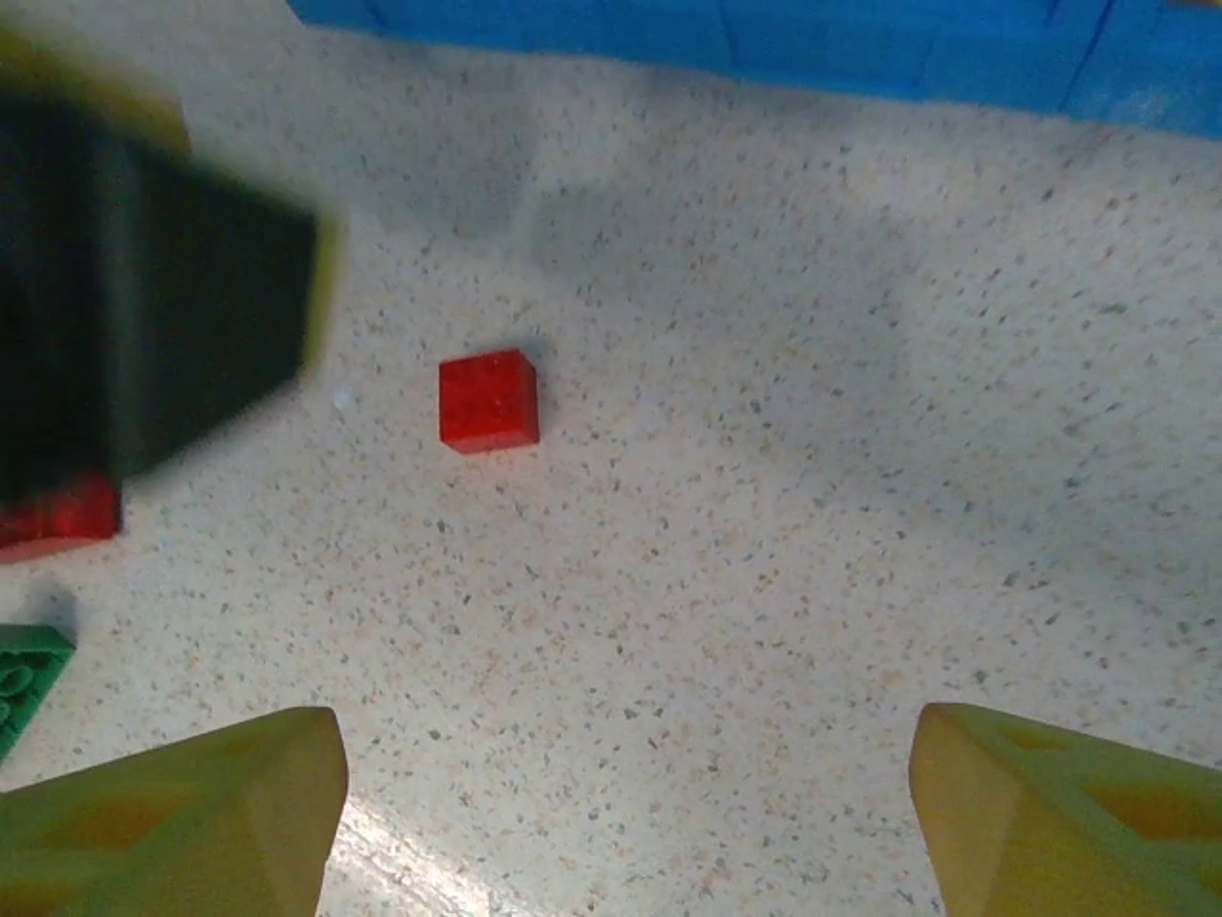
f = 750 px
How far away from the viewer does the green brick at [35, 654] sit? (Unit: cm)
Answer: 29.7 cm
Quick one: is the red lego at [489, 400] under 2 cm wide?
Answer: no
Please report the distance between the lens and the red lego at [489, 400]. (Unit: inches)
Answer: 10.5 in
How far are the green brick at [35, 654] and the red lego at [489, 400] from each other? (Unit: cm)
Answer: 21.5 cm
